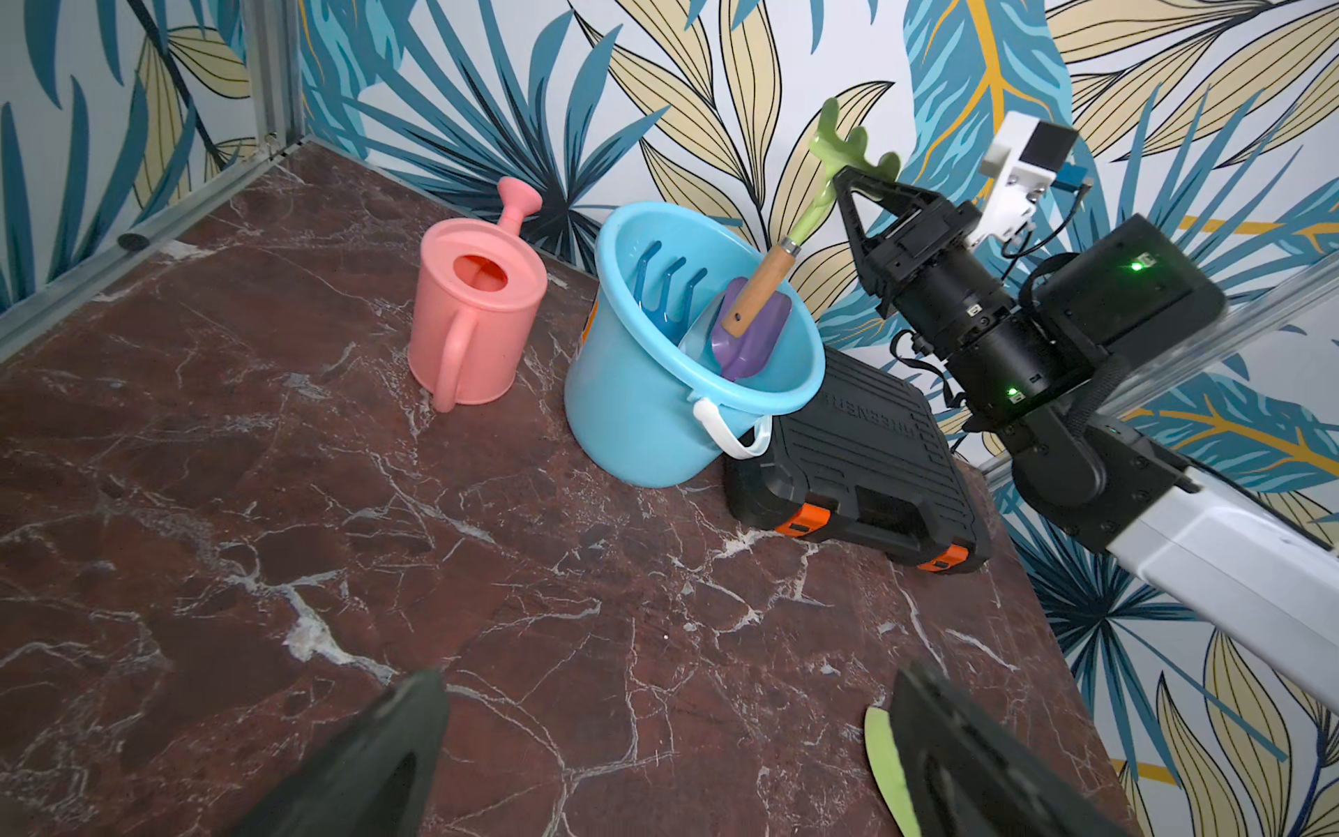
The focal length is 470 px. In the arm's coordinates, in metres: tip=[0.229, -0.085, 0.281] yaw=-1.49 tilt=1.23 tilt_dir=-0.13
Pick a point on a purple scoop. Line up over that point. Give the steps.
Purple scoop: at (753, 333)
Going straight down, the gripper lands at: (433, 789)
Error right in the image ~ 0.171 m
Error up in the image ~ 0.330 m
Image right, in the arm's axes = (cos(yaw), sin(yaw)) = (cos(-1.49), sin(-1.49)) = (0.081, -0.997)
Image up, in the arm's axes = (-sin(yaw), cos(yaw)) = (0.997, 0.081)
Move = error right * image right + error up * image up = 0.171 * (0.081, -0.997) + 0.330 * (0.997, 0.081) = (0.343, -0.144) m
Goal = tip + move = (0.229, -0.085) + (0.343, -0.144) = (0.572, -0.229) m
Distance to move = sqrt(0.343**2 + (-0.144)**2) = 0.372 m
Already lined up (within 0.02 m)? 0.372 >= 0.02, so no
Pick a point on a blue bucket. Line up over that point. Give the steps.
Blue bucket: at (637, 421)
Going straight down, the gripper lands at: (433, 789)
Error right in the image ~ 0.075 m
Error up in the image ~ 0.223 m
Image right, in the arm's axes = (cos(yaw), sin(yaw)) = (cos(-1.49), sin(-1.49)) = (0.081, -0.997)
Image up, in the arm's axes = (-sin(yaw), cos(yaw)) = (0.997, 0.081)
Move = error right * image right + error up * image up = 0.075 * (0.081, -0.997) + 0.223 * (0.997, 0.081) = (0.228, -0.057) m
Goal = tip + move = (0.229, -0.085) + (0.228, -0.057) = (0.457, -0.142) m
Distance to move = sqrt(0.228**2 + (-0.057)**2) = 0.235 m
Already lined up (within 0.02 m)? 0.235 >= 0.02, so no
